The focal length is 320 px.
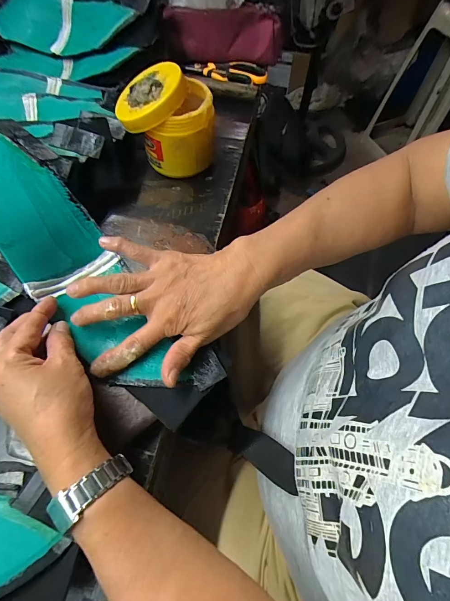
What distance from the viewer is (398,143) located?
165.7 cm

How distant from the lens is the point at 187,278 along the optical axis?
282 mm

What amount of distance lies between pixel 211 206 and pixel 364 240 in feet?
0.67

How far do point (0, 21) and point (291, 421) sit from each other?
819mm

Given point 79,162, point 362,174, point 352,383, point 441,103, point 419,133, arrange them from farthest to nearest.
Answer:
point 419,133 → point 441,103 → point 79,162 → point 362,174 → point 352,383

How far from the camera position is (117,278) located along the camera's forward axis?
28.1 centimetres

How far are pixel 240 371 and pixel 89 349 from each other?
23.6 cm

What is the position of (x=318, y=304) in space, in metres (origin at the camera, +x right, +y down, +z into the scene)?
(0.134, 0.006, 0.462)

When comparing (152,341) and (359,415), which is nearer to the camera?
(359,415)

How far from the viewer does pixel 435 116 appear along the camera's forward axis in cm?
126.2

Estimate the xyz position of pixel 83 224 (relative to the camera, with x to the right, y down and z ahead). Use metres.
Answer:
(-0.148, -0.078, 0.331)

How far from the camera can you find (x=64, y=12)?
0.57 m

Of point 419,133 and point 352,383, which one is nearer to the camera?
point 352,383

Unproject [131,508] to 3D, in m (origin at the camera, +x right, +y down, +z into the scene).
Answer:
(-0.062, 0.139, 0.206)

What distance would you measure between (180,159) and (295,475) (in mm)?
386

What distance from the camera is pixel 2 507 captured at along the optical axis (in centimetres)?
23.7

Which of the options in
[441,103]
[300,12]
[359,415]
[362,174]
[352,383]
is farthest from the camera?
[300,12]

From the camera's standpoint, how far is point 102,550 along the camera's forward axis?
0.626 feet

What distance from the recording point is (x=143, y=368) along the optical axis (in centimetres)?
28.9

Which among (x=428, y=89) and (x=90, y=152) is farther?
(x=428, y=89)

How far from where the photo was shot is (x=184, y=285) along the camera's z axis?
0.915ft

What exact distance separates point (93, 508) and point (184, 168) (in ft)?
1.28

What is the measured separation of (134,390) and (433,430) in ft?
0.73
